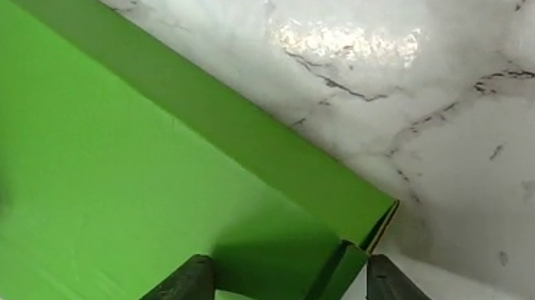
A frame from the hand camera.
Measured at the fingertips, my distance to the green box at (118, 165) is 5.4 cm.
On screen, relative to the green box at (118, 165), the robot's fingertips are lower.
